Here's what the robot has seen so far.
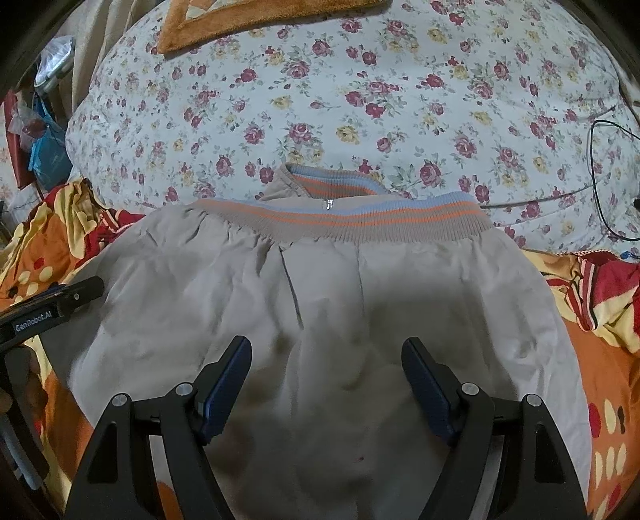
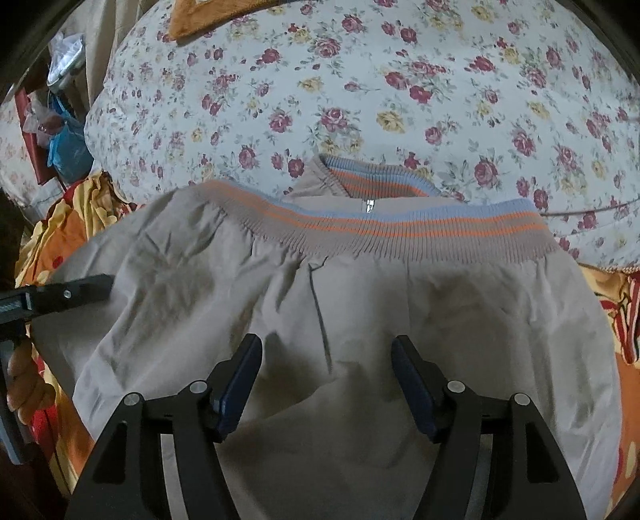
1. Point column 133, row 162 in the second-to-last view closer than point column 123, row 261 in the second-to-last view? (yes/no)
no
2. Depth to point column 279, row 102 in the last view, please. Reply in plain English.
Close to 22.4 centimetres.
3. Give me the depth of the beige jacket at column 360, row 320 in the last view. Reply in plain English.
I'd estimate 12.4 centimetres.
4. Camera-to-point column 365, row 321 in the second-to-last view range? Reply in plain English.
It's 14.0 centimetres away.
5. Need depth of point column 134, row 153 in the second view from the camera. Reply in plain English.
About 32.2 centimetres from the camera.
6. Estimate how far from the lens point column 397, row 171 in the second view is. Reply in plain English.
19.9 centimetres.
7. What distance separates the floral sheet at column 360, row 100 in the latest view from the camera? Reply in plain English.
Roughly 19.7 centimetres.
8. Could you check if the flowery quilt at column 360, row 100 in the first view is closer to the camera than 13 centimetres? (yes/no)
no
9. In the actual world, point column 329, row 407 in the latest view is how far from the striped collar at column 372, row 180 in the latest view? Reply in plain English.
Best guess: 18.3 centimetres.
